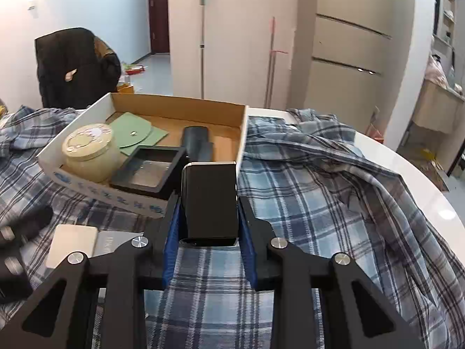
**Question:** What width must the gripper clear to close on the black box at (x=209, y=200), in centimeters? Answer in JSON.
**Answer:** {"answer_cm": 2.7}

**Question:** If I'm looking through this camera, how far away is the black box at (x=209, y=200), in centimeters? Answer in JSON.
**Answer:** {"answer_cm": 10.4}

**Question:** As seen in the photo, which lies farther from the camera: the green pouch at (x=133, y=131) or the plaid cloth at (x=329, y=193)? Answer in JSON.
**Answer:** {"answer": "green pouch"}

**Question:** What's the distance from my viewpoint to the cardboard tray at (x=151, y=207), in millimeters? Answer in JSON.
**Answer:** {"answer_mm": 187}

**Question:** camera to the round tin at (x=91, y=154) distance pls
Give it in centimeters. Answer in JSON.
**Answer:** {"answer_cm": 21.2}

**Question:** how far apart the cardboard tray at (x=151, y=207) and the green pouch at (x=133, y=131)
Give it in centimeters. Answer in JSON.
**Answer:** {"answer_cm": 15.9}

